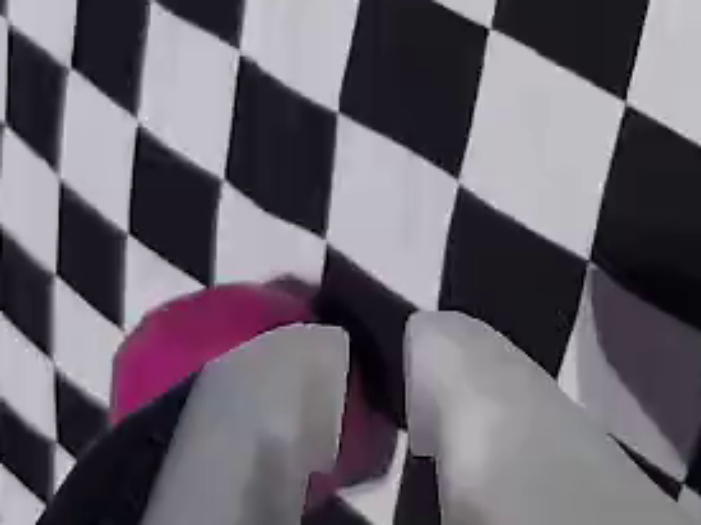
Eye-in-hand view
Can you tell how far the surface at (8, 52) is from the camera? 236 mm
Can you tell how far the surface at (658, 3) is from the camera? 138 mm
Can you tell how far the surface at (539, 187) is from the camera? 158 mm
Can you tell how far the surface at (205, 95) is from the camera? 197 mm
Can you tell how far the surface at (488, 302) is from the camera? 169 mm
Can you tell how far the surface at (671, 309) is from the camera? 149 mm
